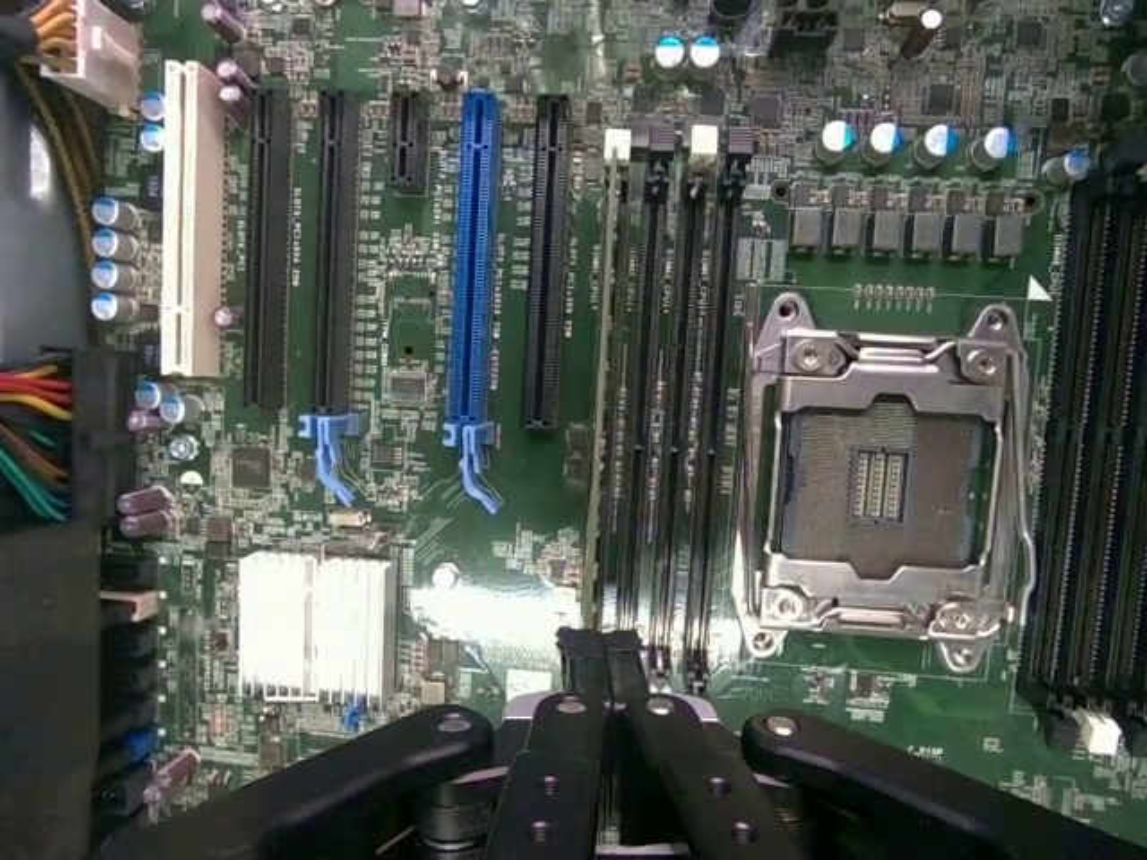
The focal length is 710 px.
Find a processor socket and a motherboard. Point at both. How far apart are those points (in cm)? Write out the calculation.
Processor socket: at (882, 527), depth ~ 19.6 cm
Motherboard: at (707, 326), depth ~ 19.7 cm
Gap across the image ~ 7.4 cm
Depth gap = 19.7 - 19.6 = 0.1 cm
Straight-line distance = sqrt(gap across the image**2 + depth gap**2) = sqrt(7.4**2 + 0.1**2) = 7.4 cm
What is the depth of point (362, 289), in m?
0.206
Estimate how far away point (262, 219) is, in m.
0.204
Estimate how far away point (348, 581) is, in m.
0.205
